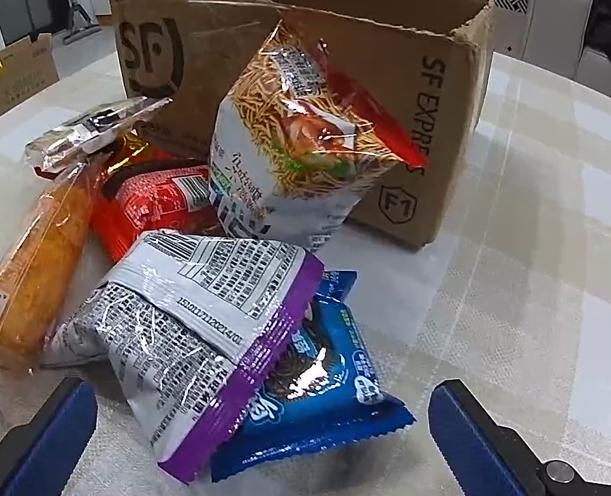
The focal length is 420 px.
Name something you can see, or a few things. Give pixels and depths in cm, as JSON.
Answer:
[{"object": "blue pack", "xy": [325, 398], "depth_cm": 11.8}]

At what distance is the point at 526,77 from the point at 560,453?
40.0 centimetres

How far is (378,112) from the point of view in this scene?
123 mm

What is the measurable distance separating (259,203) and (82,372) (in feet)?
0.32

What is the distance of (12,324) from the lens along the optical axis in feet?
0.40

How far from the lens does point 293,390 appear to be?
0.12 m

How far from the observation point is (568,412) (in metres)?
0.14

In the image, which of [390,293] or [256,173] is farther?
[390,293]

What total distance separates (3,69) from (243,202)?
1637mm

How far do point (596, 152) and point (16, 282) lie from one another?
0.40 metres

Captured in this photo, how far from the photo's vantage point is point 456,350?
6.20 inches

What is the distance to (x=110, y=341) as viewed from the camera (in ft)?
0.34

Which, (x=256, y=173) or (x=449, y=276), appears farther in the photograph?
(x=449, y=276)

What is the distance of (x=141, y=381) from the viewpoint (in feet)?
0.33

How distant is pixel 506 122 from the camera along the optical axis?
0.987 feet

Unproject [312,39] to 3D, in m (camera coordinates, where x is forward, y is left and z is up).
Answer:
(0.151, -0.005, 0.083)

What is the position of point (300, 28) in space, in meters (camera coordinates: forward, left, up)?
(0.151, 0.000, 0.088)

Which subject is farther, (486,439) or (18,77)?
(18,77)
